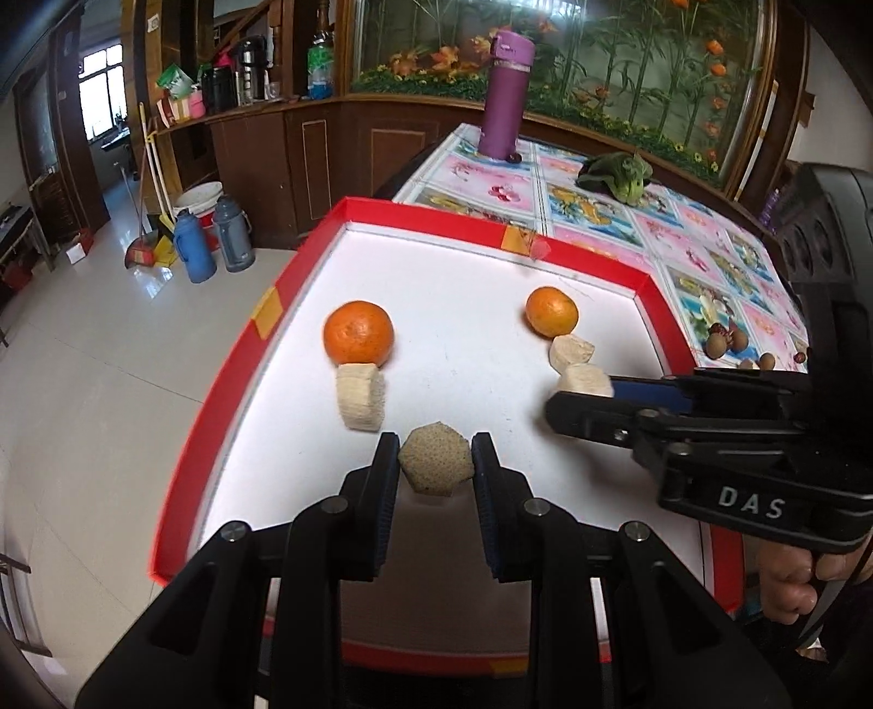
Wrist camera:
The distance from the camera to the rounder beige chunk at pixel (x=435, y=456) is 11.0 centimeters.
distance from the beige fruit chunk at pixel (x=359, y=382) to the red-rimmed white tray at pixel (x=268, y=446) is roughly 5.3 centimeters
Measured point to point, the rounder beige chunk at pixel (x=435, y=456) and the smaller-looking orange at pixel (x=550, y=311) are 11.0 centimeters apart.
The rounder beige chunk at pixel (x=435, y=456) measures 2.4 centimeters across.
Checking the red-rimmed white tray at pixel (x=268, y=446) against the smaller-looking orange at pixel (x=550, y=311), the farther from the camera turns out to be the smaller-looking orange.
